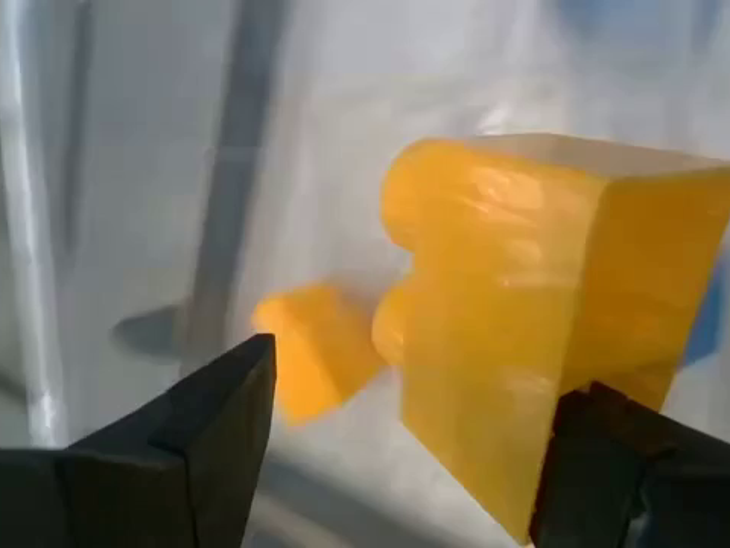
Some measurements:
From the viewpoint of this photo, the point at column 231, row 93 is 0.287 meters away.
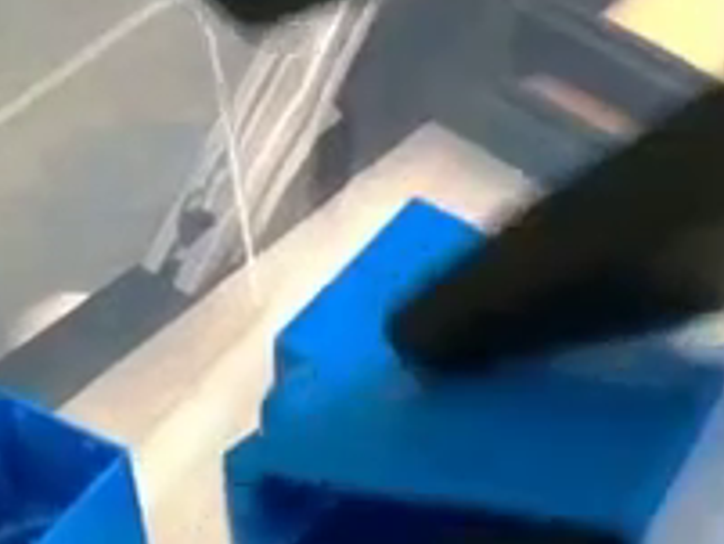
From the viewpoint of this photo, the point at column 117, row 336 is 0.342 meters away.
